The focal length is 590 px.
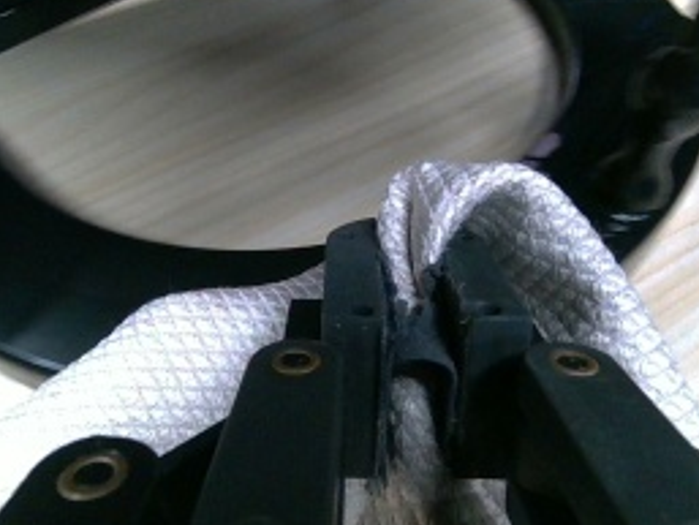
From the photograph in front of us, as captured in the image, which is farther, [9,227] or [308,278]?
[9,227]

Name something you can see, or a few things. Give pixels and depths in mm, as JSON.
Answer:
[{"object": "cloth", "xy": [531, 254], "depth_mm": 101}]

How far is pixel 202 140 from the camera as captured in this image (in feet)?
0.59

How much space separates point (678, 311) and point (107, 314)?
0.13 meters

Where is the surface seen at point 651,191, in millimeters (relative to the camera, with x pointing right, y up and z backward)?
(75, 18, -146)

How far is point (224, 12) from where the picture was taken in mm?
220

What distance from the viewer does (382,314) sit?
78 mm

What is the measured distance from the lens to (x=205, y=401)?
3.73 inches

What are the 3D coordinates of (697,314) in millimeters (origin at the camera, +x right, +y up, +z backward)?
(84, -12, -142)

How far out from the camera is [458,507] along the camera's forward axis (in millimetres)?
82

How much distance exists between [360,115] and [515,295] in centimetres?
11.7

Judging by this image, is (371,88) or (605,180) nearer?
(605,180)

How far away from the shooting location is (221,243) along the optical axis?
15.7cm

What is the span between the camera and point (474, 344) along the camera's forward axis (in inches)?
3.02

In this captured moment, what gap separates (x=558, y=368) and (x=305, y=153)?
12.1 centimetres

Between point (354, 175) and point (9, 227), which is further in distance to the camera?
point (354, 175)

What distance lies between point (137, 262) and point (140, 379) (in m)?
0.04

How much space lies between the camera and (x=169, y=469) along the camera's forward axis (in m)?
0.06
